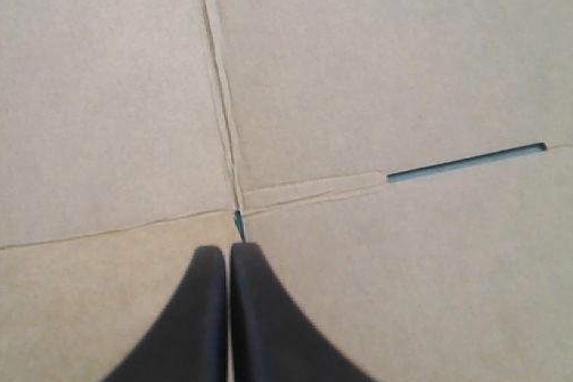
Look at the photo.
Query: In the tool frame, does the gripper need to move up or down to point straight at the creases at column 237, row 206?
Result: Down.
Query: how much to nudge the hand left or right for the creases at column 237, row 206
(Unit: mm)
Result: Right 5 mm.
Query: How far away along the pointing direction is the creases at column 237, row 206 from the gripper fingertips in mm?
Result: Approx. 88 mm.
